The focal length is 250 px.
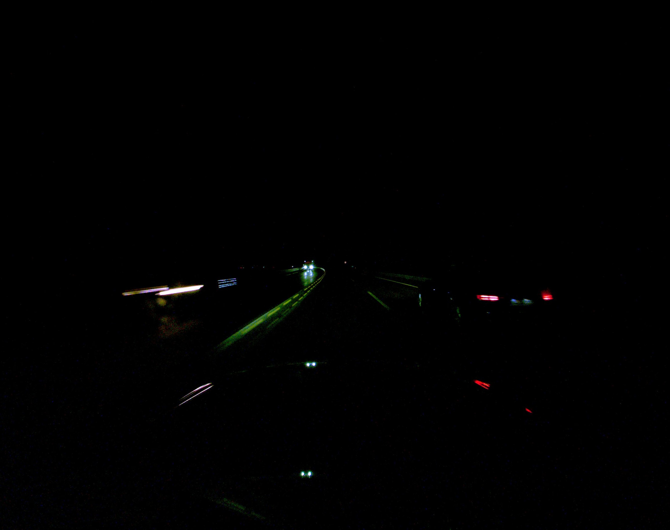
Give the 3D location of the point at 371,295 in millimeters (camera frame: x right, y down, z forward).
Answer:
(1598, 1599, 12705)

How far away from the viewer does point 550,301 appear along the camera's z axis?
4175 millimetres

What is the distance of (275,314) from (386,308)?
13.3 ft

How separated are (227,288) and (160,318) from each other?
4.63m

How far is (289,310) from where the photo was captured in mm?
7928

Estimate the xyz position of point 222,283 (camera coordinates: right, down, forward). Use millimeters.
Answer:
(-5456, 928, 11661)

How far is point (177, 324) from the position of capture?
6.76 meters

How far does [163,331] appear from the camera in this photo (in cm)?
612

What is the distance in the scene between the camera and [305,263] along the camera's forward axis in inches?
2955

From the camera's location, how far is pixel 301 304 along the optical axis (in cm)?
1001

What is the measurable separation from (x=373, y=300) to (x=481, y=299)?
20.5ft

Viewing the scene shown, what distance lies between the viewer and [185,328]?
631 cm

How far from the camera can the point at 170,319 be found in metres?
7.47

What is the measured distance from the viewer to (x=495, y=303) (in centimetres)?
464

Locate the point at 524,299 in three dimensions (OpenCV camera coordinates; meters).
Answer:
(3.13, 0.60, 4.26)

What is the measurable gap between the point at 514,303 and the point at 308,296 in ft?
31.9
